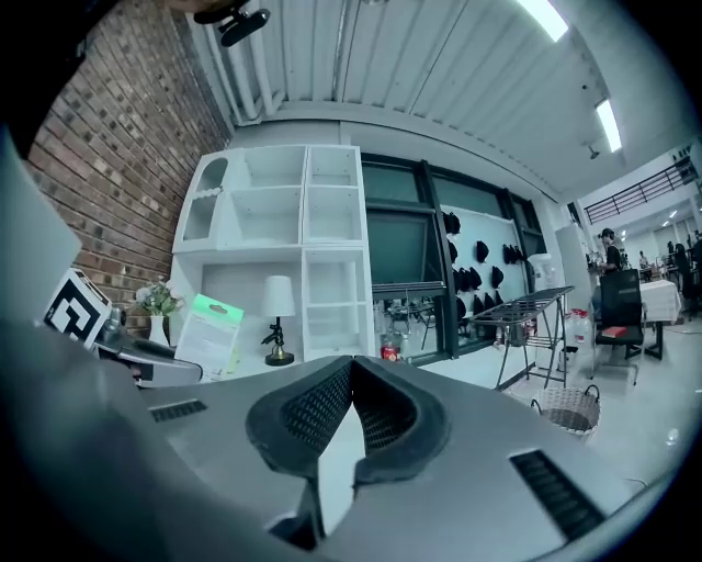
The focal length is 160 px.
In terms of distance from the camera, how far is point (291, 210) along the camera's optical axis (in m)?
0.948

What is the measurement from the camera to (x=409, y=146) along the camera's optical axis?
59.30 inches

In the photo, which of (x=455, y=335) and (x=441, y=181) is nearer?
(x=455, y=335)

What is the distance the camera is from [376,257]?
60.25 inches

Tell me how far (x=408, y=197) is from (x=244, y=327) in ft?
6.432

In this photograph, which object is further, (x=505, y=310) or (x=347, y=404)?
(x=505, y=310)

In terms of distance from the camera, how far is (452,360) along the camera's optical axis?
1.311m

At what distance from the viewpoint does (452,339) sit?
1.336 meters

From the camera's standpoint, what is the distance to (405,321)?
1.482 m

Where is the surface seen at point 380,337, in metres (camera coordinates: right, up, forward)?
(0.253, -0.536, 1.410)

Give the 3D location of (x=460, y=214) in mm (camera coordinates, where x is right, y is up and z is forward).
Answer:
(1286, 737, 1698)

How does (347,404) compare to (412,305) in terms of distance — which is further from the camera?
(412,305)

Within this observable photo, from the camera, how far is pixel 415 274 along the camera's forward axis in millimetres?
1591

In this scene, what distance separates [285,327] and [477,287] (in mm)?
1866

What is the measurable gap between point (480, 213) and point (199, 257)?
279.9 centimetres

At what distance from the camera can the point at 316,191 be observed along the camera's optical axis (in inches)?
31.25

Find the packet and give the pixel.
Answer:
(208, 336)

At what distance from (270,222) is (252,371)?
832 mm
